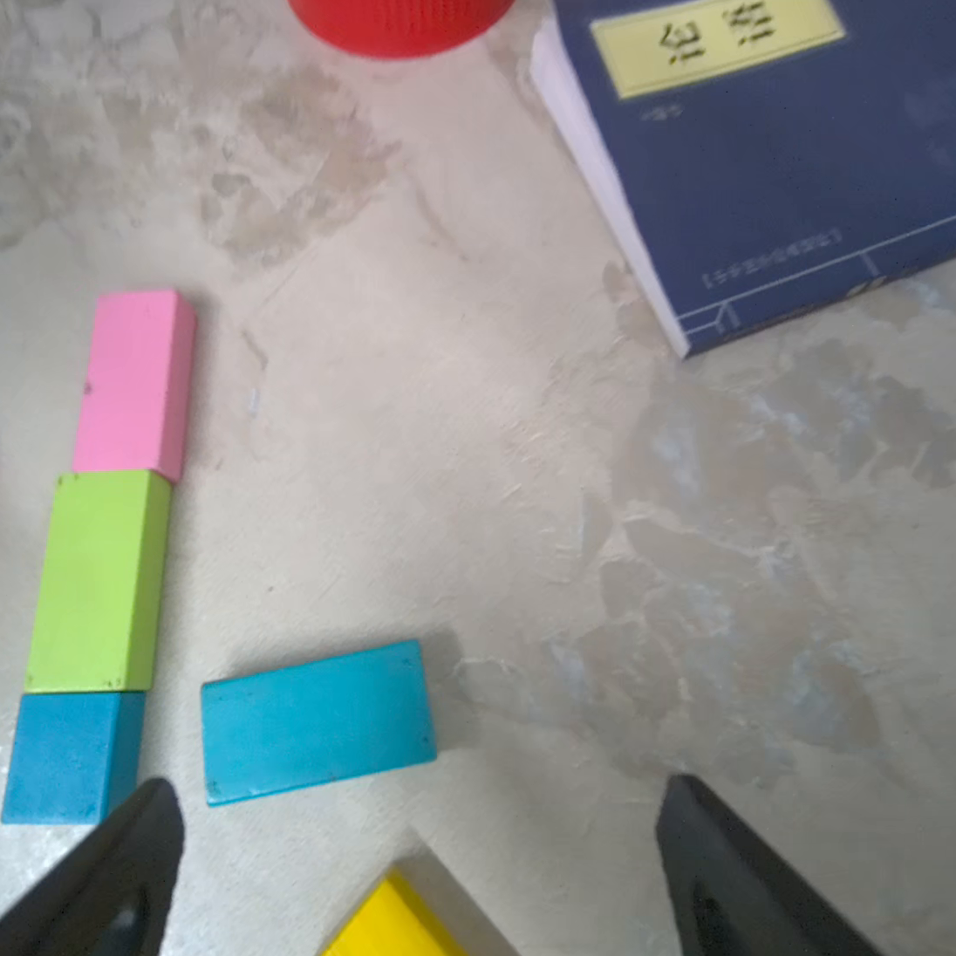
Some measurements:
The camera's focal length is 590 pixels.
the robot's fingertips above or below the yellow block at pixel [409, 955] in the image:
above
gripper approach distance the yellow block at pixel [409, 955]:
0.7 in
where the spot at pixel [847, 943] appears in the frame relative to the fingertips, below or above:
below
